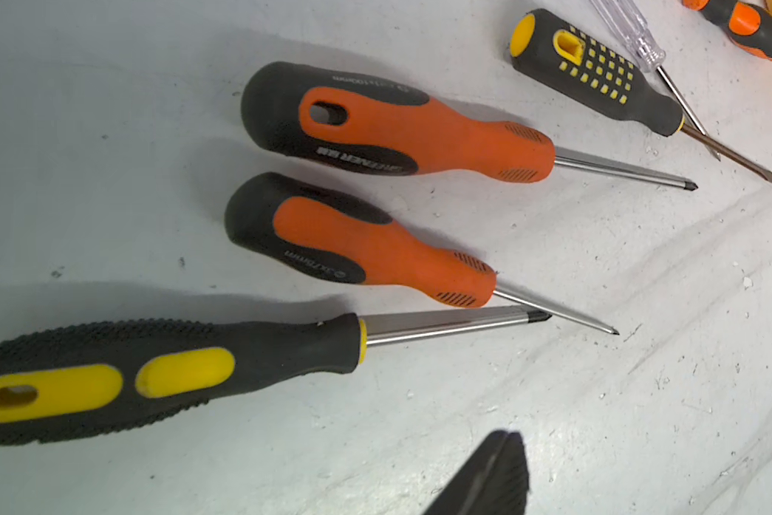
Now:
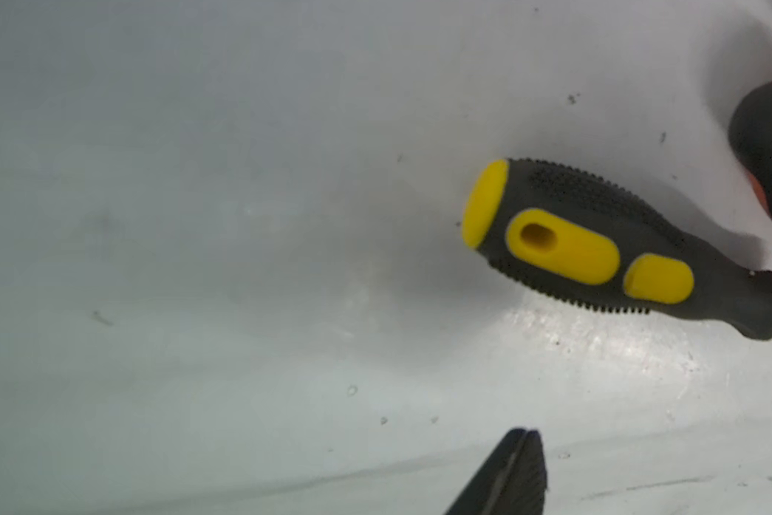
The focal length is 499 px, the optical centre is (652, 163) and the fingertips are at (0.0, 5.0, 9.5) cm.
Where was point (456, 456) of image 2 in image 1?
out of view
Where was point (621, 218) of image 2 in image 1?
[115, 343]
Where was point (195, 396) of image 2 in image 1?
out of view
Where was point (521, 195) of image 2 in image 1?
out of view
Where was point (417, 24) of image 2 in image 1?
out of view
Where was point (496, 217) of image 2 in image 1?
out of view
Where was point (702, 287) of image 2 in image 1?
[245, 357]
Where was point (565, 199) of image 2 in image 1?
[35, 355]
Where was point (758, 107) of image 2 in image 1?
[237, 205]
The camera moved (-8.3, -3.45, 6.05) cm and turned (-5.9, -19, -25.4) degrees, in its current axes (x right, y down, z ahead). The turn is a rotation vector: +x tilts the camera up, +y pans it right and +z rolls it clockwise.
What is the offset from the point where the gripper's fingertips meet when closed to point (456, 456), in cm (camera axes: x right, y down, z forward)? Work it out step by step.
Same point in image 1: out of view, so can't triangulate
Depth by eye ≈ 12.8 cm
Right of the camera ≈ -5.1 cm
Down from the camera ≈ 7.1 cm
From the fingertips = (right, down, depth) − fingertips = (-5.1, 7.1, 12.8) − (0.0, 5.0, 9.5) = (-5.1, 2.1, 3.3) cm
If I closed now, would that point be between the fingertips? no
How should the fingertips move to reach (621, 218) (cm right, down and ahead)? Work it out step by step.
Same point in image 1: (115, 343)
Lens distortion: small
Without the rotation = (115, 343) rotated by (5.9, 19, 25.4) degrees = (377, 98)
Shift in x = 377 − 621 = -244 px
Pixels from centre = 377 − 652 = -275 px
Depth = (focal length × move right − pixels from centre × move ahead) / shift = (499 × (-8.3) − (-275) × 6.05) / (-244) = (-4141.7 − (-1663.75)) / (-244) = -2477.95 / (-244) = 10.2 cm
Right of the camera = (x − centre x) × depth / focal length = (621 − 652) × 10.2 / 499 = -0.6 cm
Down from the camera = (y − centre y) × depth / focal length = (218 − 163) × 10.2 / 499 = 1.1 cm
From the fingertips = (right, down, depth) − fingertips = (-0.6, 1.1, 10.2) − (0.0, 5.0, 9.5) = (-0.6, -3.9, 0.7) cm
If I closed now, would that point be between the fingertips? no
